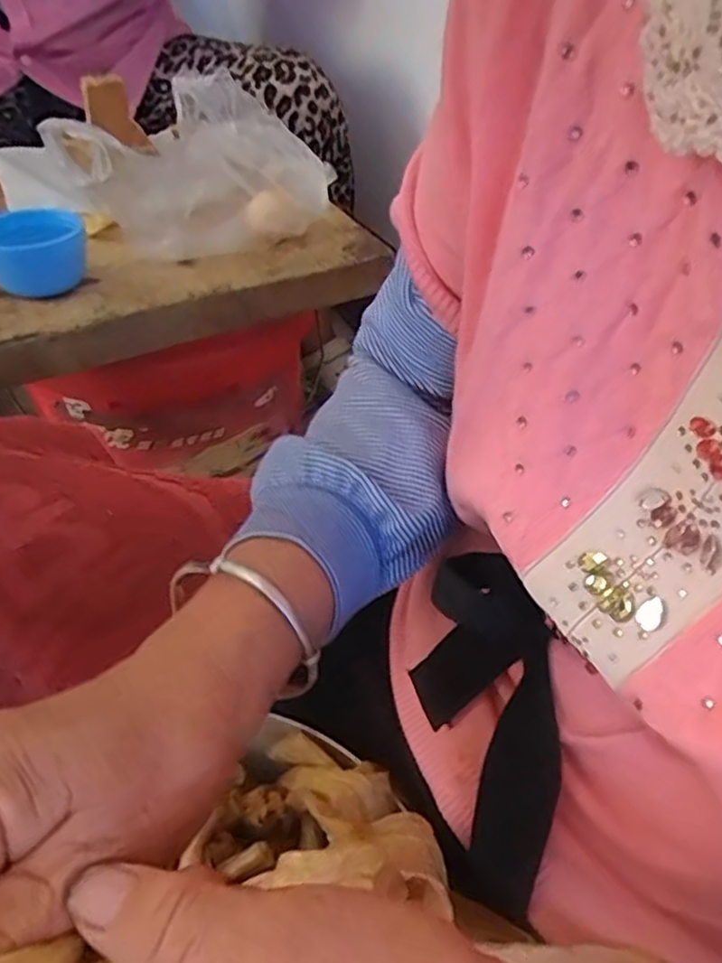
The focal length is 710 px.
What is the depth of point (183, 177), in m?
0.60
